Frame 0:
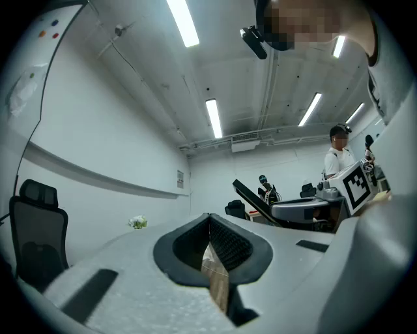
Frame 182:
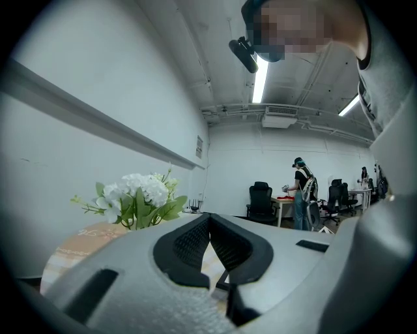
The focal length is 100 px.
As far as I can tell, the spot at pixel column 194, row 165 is 2.40 m from the camera.
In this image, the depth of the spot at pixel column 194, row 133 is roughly 2.16 m.
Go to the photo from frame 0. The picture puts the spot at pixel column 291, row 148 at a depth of 3.17 m.
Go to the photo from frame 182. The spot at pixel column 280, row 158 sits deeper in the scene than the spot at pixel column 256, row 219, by 1.02 m.
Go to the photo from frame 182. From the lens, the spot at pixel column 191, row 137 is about 2.02 m away.
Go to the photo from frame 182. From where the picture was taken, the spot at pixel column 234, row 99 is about 2.18 m away.
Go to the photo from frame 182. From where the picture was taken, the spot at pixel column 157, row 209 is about 0.14 m away.
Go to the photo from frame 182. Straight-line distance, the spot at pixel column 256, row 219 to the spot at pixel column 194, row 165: 1.76 m.
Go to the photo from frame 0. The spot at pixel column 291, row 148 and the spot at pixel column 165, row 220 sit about 4.84 m from each other.
